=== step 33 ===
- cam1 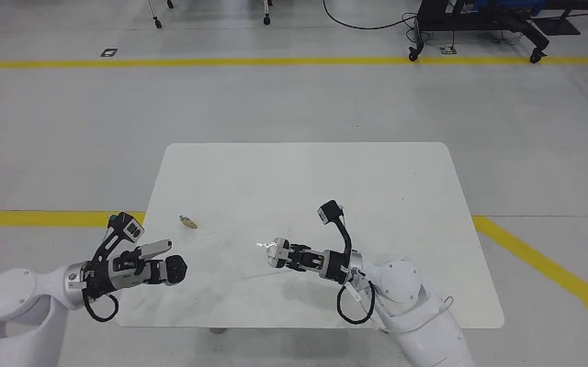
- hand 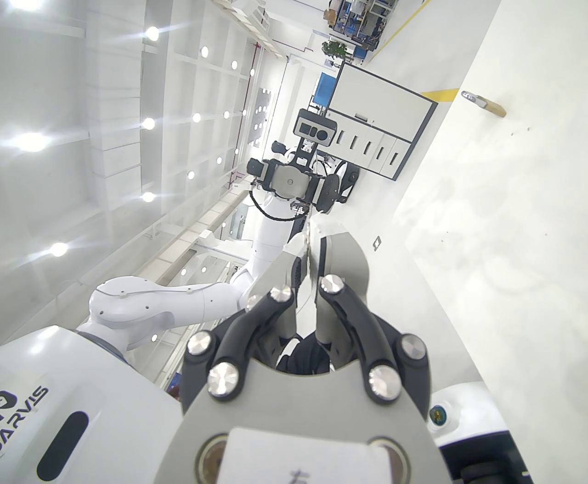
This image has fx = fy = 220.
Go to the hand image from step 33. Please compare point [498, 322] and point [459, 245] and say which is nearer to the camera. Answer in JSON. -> {"answer": "point [498, 322]"}
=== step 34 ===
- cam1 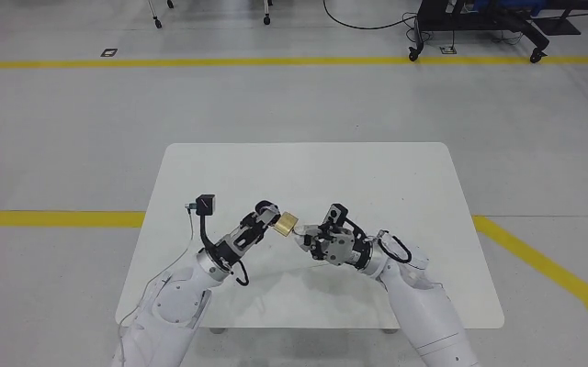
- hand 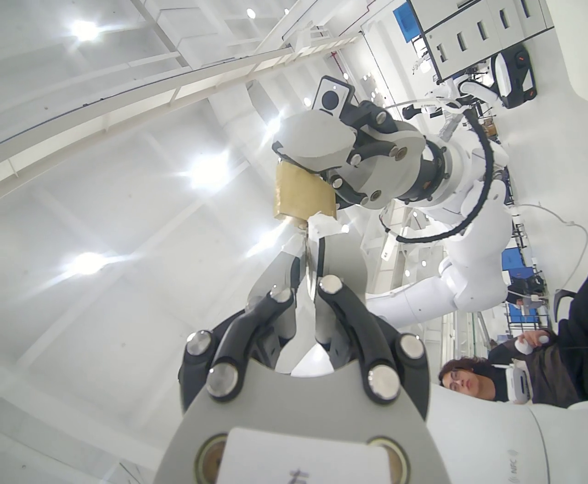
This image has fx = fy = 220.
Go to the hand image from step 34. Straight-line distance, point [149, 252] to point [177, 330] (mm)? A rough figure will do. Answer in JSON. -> {"answer_mm": 1250}
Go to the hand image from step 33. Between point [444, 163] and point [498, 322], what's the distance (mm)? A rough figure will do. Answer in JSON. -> {"answer_mm": 297}
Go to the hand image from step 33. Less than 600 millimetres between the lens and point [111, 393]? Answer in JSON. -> {"answer": true}
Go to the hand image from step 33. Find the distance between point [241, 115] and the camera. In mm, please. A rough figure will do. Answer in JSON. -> {"answer_mm": 5951}
